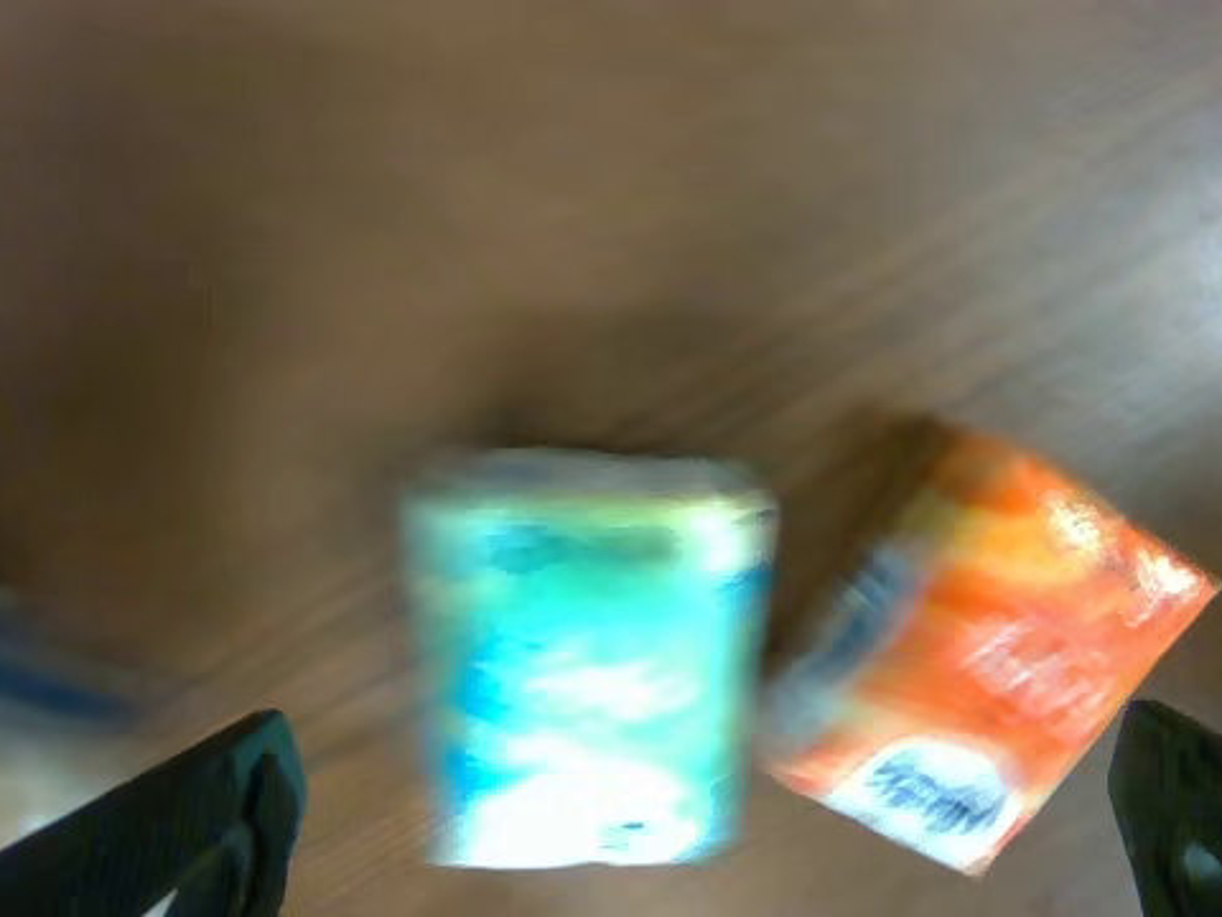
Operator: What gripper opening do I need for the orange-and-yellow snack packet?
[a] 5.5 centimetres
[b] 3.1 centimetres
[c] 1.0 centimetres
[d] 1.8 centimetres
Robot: a
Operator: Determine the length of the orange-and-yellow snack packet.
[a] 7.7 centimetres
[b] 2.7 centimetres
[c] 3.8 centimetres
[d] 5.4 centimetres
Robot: a
